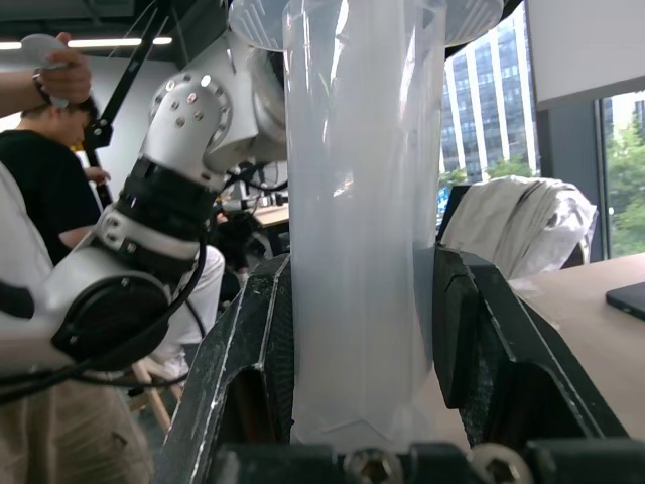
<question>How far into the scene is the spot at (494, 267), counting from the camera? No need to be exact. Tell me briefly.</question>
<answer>Close to 3 in.</answer>
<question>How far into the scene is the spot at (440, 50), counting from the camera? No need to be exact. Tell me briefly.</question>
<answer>Close to 3 in.</answer>
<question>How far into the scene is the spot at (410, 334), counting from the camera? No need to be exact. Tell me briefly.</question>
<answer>Close to 3 in.</answer>
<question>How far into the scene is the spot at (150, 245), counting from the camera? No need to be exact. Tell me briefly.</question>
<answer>Close to 10 in.</answer>
